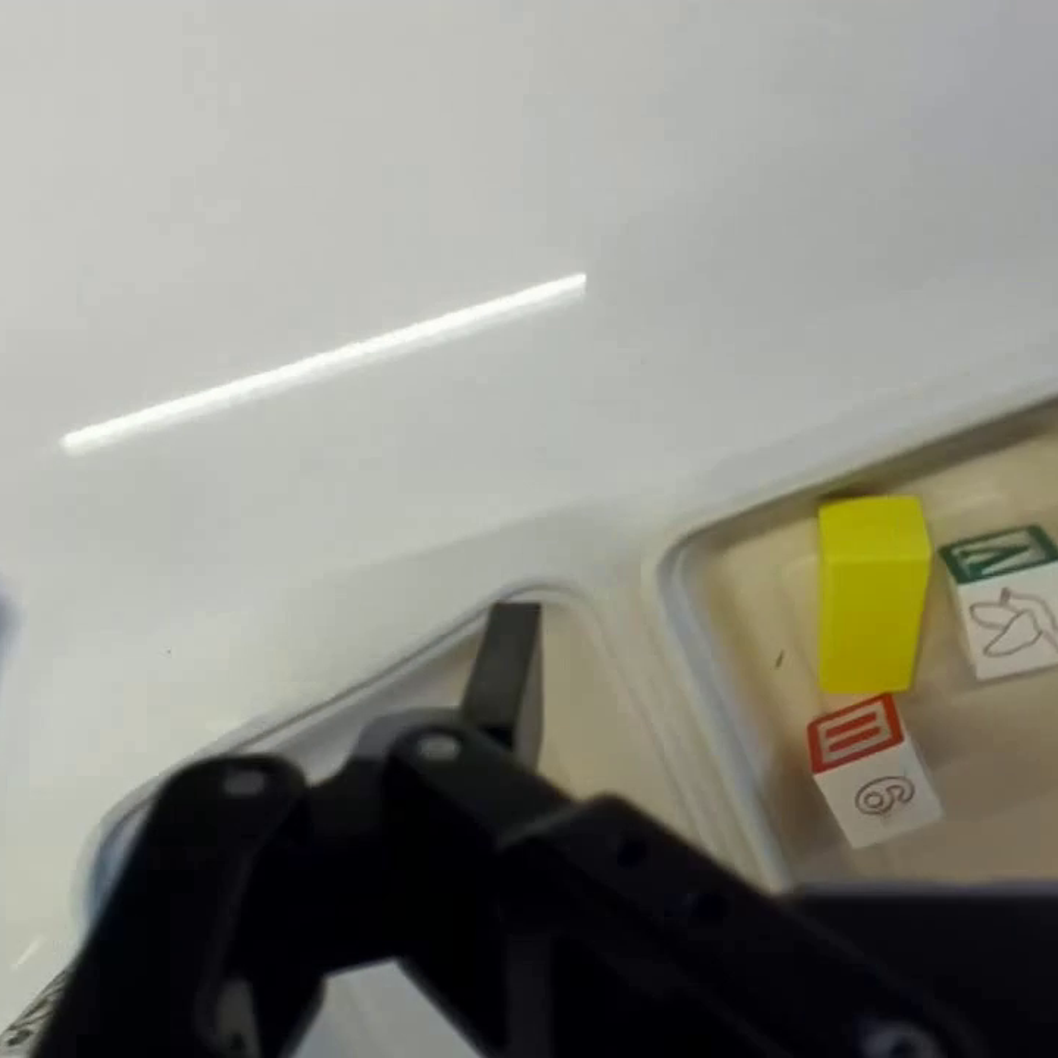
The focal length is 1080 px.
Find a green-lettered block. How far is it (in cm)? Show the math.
Pixel: (1014, 610)
Edges: (995, 532), (1034, 670)
Size in the image = √((1034 − 995)² + (670 − 532)²) = 143 px
Actual size ≈ 4.2 cm
Distance = focal length × actual size ÷ size in the image = 1080 × 4.2 ÷ 143 = 31.7 cm
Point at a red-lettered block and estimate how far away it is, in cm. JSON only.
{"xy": [876, 773], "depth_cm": 32.4}
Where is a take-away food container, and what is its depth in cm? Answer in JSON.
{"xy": [1019, 767], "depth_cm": 35.6}
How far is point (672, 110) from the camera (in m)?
0.29
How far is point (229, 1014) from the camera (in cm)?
8.0
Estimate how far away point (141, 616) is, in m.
0.36
